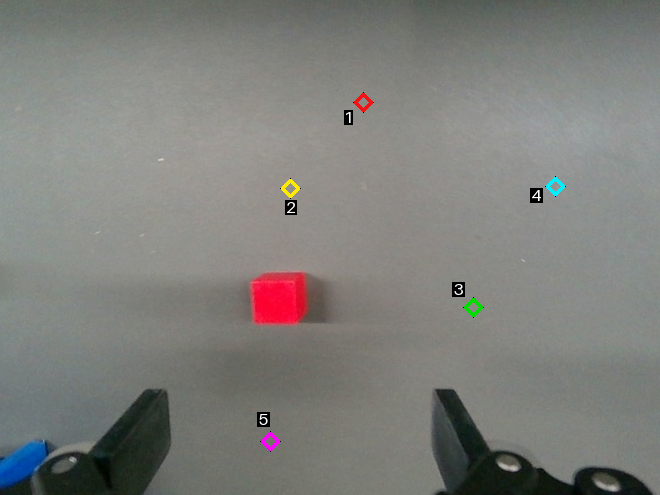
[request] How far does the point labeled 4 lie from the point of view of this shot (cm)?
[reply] roughly 34.2 cm
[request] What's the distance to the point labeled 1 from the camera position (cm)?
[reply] roughly 35.5 cm
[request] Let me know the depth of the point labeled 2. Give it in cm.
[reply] roughly 37.2 cm
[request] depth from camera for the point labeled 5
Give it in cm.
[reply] roughly 40.1 cm
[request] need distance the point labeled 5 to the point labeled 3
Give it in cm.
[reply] roughly 21.4 cm
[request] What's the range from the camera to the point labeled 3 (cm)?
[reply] roughly 36.1 cm
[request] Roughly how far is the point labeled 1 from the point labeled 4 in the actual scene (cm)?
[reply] roughly 16.0 cm
